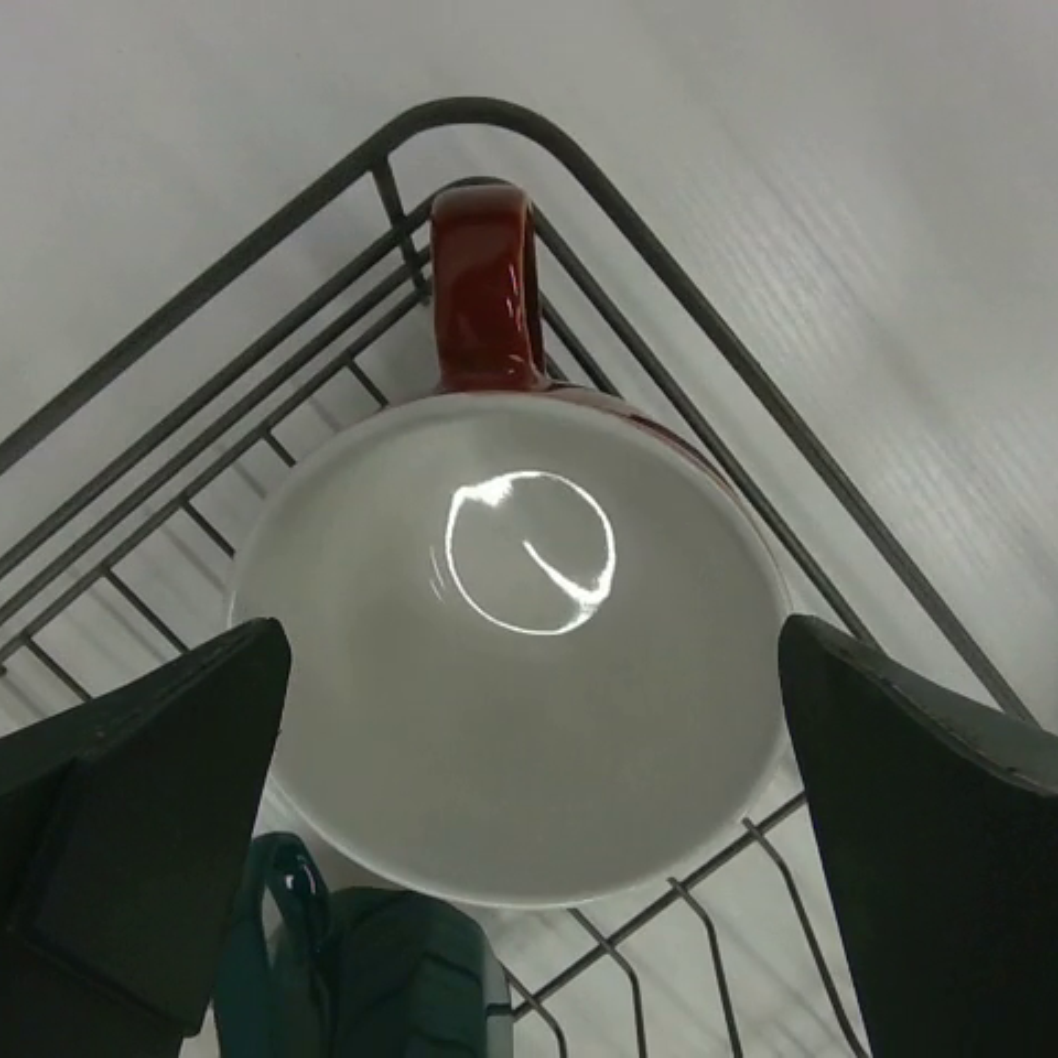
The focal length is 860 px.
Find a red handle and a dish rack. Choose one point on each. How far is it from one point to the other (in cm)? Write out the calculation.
Red handle: pixel (481, 225), depth ~ 16.0 cm
Dish rack: pixel (80, 545), depth ~ 25.0 cm
Offset across the image ~ 13.6 cm
Depth offset = 25.0 - 16.0 = 9.0 cm
Total distance = sqrt(offset across the image**2 + depth offset**2) = sqrt(13.6**2 + 9.0**2) = 16.3 cm
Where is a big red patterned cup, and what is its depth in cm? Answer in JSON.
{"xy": [530, 605], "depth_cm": 24.3}
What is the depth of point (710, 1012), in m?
0.302
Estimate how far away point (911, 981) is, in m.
0.097
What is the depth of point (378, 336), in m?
0.246
